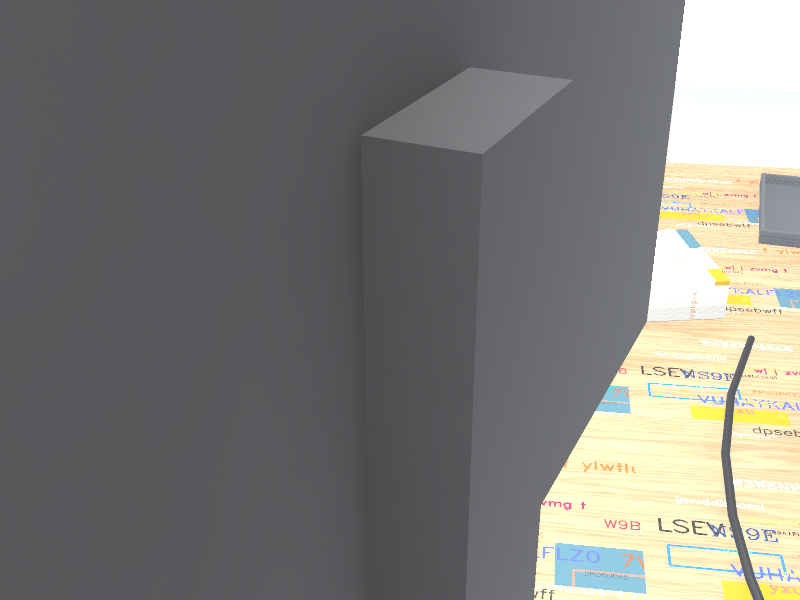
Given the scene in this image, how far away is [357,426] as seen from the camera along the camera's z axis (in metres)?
0.235

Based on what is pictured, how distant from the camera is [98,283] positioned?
146 millimetres

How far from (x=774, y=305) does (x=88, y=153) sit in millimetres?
682

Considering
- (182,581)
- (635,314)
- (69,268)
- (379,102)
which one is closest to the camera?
(69,268)

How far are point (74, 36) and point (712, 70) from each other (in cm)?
356.4

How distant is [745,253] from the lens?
0.827 meters

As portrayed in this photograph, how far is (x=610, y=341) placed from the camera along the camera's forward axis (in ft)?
1.540

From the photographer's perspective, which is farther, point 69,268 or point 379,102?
point 379,102

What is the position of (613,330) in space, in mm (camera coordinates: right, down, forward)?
(94, 13, 471)

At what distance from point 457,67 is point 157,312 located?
11.5cm

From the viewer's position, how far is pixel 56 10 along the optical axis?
0.128 meters

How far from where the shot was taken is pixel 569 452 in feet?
1.438

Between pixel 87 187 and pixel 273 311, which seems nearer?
pixel 87 187

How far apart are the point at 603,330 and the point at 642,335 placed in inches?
10.65

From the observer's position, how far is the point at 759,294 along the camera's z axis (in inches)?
30.10

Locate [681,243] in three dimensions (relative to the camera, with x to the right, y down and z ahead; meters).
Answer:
(0.203, -0.041, 0.770)

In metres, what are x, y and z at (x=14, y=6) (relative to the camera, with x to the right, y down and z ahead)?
(-0.044, -0.034, 0.122)

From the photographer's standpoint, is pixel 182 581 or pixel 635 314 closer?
pixel 182 581

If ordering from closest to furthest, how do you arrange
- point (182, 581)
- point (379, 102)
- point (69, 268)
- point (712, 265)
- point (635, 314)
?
point (69, 268) < point (182, 581) < point (379, 102) < point (635, 314) < point (712, 265)

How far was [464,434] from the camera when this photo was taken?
0.225m

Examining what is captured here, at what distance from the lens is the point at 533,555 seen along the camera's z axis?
29.8 cm

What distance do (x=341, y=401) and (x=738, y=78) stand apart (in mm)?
3500

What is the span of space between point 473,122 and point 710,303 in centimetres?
54.9
